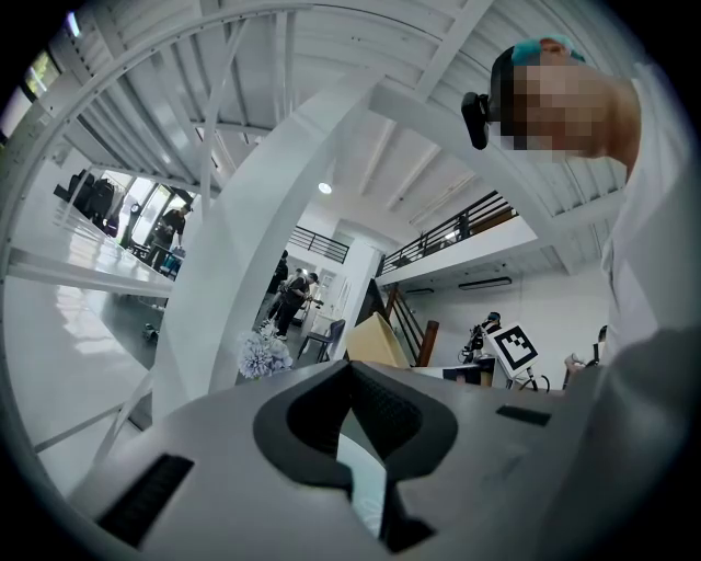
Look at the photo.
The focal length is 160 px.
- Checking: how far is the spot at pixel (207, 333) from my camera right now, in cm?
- Around 35.4 centimeters.
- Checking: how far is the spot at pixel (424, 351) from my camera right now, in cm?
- Around 257.3 centimeters.
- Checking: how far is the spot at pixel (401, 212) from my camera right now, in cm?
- Around 593.6 centimeters.
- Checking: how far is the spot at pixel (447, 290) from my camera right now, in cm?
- Around 384.7 centimeters.
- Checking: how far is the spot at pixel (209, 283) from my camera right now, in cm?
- Around 37.2 centimeters.
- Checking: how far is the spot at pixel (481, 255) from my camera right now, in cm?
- Around 216.5 centimeters.
